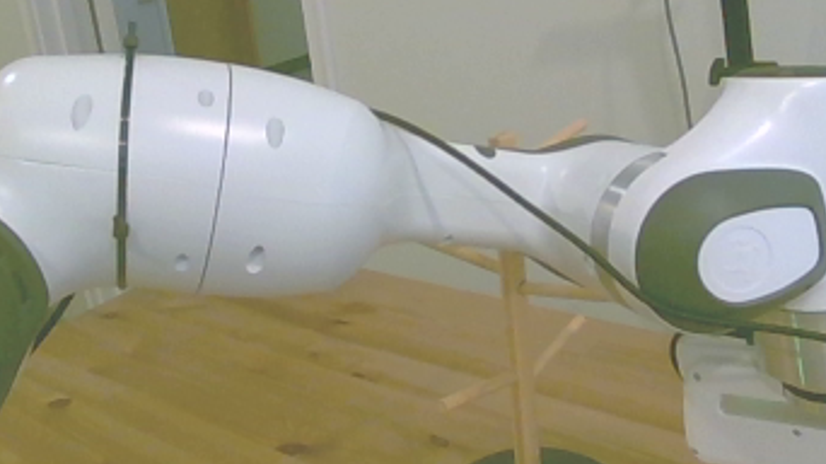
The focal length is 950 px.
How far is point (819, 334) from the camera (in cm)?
51.4
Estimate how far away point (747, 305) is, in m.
0.469
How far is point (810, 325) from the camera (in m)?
0.516
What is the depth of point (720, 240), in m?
0.466
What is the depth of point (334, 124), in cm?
41.9
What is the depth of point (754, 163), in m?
0.486
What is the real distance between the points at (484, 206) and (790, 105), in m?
0.177
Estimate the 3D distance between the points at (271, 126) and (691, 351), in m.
0.359
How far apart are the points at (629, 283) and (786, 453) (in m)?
0.184
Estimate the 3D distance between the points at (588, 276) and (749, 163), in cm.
11.1
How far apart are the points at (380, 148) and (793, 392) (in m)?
0.300
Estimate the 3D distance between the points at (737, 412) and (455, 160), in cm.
24.1
